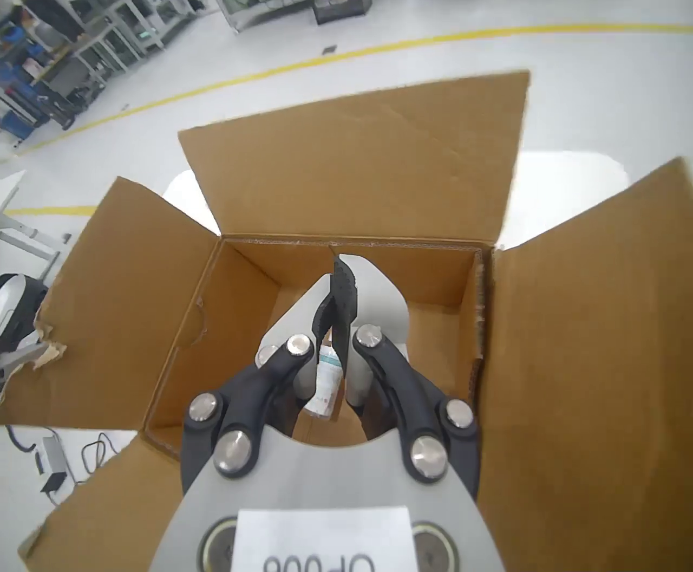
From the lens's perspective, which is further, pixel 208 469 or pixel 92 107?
pixel 92 107

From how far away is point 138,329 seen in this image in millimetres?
254

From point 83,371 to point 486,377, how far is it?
1.088 ft

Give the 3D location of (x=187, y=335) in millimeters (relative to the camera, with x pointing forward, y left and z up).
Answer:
(300, 171, -65)

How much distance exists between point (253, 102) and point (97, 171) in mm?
1602

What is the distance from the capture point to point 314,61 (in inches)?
78.40

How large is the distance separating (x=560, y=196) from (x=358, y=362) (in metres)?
0.410

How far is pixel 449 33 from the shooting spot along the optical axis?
1682 millimetres

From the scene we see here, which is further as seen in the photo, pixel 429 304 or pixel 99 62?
pixel 99 62

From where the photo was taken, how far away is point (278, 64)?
2140mm

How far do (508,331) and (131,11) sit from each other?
5.435m

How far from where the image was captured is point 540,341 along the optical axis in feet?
0.478

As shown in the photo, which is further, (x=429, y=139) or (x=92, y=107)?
(x=92, y=107)

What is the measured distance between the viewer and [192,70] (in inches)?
103.80

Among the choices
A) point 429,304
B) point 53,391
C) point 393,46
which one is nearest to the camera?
point 53,391

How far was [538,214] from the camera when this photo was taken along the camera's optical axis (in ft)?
1.084

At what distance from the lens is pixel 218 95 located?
219.9 cm

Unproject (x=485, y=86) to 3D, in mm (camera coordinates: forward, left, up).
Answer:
(149, -94, 119)

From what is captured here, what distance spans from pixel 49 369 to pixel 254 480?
0.845 ft

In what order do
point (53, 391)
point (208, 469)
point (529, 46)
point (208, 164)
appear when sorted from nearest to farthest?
point (208, 469), point (53, 391), point (208, 164), point (529, 46)

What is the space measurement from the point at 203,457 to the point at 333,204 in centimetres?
22.6

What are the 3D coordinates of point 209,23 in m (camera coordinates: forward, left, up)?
(3.218, 1.675, 3.460)

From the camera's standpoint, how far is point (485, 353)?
19.5 cm
